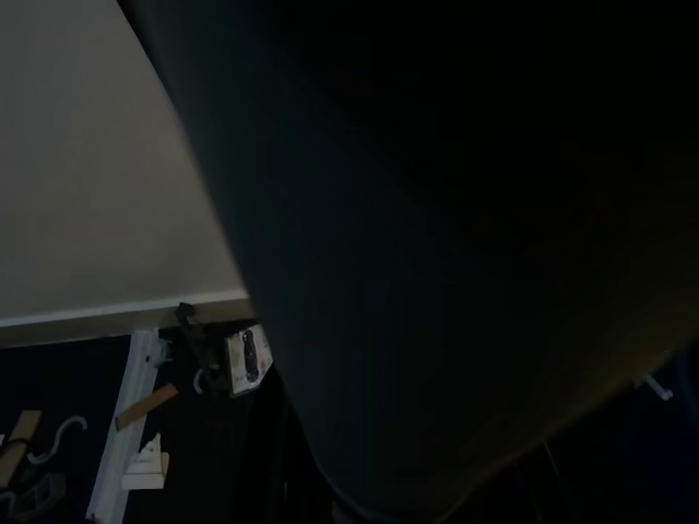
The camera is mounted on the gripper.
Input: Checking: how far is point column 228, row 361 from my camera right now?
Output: 80.4 cm
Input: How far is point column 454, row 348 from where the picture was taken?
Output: 5.6 cm
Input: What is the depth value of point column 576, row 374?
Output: 5.8 cm
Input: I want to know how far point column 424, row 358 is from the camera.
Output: 5.6 cm
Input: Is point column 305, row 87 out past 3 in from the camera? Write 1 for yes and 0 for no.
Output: 0
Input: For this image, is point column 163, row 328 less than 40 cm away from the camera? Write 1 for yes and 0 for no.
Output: 0
